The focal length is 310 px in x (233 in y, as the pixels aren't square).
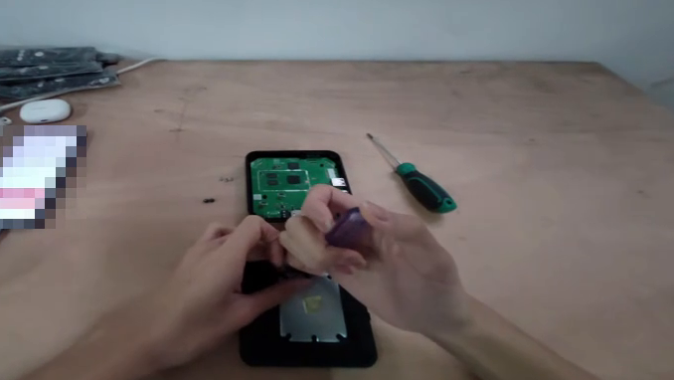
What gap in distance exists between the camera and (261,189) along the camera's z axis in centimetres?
33.6

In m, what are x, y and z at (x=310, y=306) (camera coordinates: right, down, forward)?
(-0.024, 0.126, 0.279)

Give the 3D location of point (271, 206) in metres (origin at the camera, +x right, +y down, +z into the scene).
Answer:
(-0.068, 0.023, 0.326)

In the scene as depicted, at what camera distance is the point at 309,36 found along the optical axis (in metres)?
0.456

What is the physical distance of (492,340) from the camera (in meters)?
0.239

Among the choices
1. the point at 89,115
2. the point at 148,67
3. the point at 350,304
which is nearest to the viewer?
the point at 350,304

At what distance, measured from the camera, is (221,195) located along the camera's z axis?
32.8 centimetres

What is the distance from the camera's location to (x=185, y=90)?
1.326ft

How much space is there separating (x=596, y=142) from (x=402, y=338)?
444 millimetres

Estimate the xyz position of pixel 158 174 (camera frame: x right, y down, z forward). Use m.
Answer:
(-0.200, -0.020, 0.317)

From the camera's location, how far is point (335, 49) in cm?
49.4

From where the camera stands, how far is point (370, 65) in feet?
1.768

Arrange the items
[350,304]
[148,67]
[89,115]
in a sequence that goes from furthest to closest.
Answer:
[148,67]
[89,115]
[350,304]

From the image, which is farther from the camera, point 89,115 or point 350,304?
point 89,115

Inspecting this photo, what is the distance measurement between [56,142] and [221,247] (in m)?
0.275

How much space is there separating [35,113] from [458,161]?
1.783 feet

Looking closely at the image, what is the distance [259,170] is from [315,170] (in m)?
0.066

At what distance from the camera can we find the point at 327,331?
10.91 inches

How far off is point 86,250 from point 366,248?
0.252 metres

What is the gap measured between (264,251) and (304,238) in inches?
1.98

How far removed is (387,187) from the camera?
0.391 m
